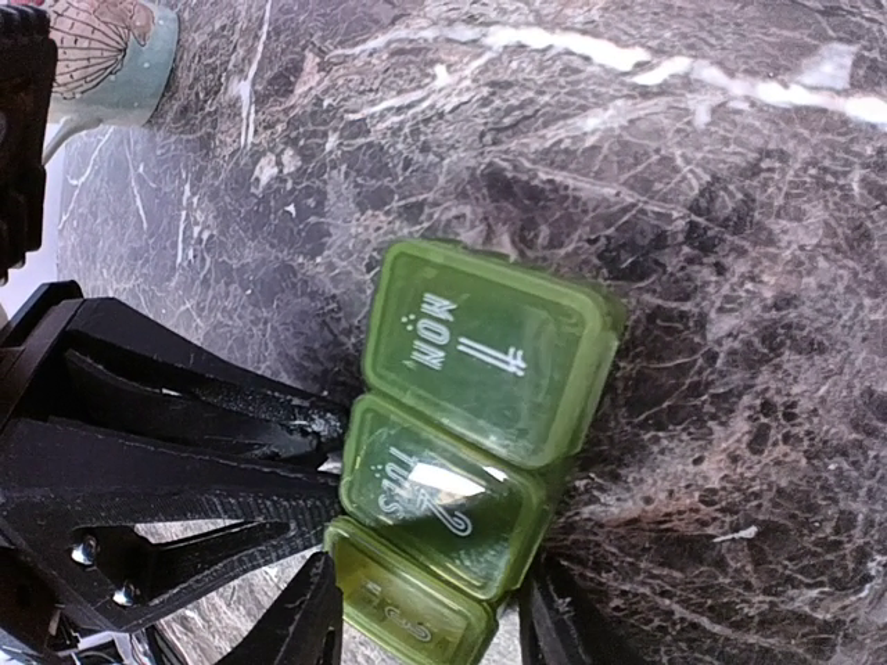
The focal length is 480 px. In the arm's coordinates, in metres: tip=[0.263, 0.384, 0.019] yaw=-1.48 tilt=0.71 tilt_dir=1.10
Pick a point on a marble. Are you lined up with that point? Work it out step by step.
Marble: pixel (682, 153)
Where the gripper would land if it went straight down: (432, 574)
Gap right in the image: about 0.045 m
Gap up in the image: about 0.085 m
Image right, in the arm's axes = (cos(yaw), sin(yaw)) = (cos(-1.48), sin(-1.48)) = (0.091, -0.996)
Image up, in the arm's axes = (-sin(yaw), cos(yaw)) = (0.996, 0.091)
Move = gap right * image right + gap up * image up = 0.045 * (0.091, -0.996) + 0.085 * (0.996, 0.091) = (0.089, -0.037) m
New position = tip + move = (0.263, 0.384) + (0.089, -0.037) = (0.352, 0.347) m
Length of the move = sqrt(0.089^2 + (-0.037)^2) = 0.096 m
Lined up (within 0.02 m)? 0.096 >= 0.02, so no
